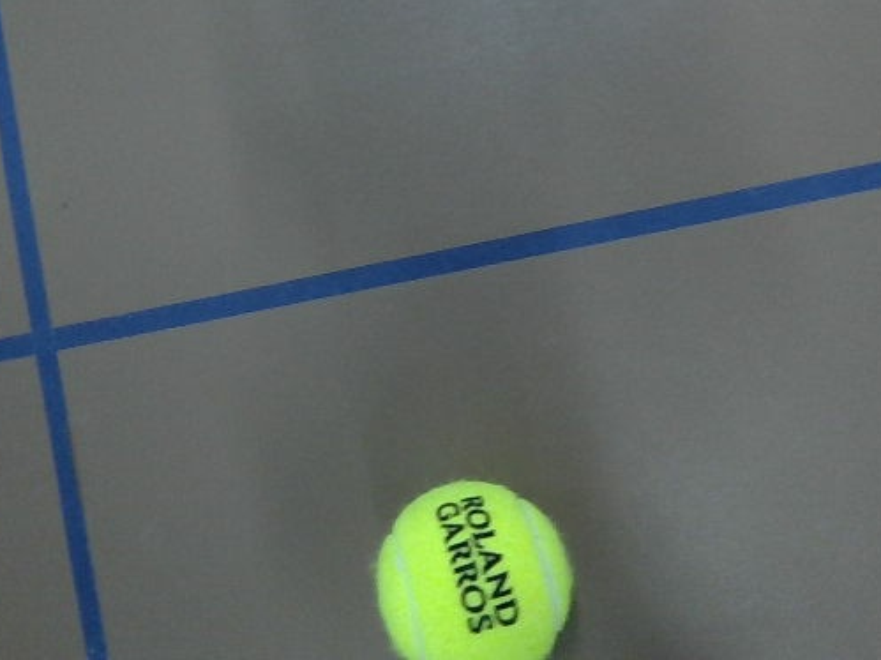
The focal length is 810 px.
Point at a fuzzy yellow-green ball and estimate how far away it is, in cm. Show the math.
Pixel: (472, 570)
Opposite edges: (376, 570), (569, 570)
Span in pixels = 569 - 376 = 193 px
Actual span: about 6.8 cm
Depth = focal length * actual span / span in pixels = 810 * 6.8 / 193 = 28.5 cm
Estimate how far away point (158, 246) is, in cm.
35.9
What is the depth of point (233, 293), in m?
0.354
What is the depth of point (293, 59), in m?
0.354
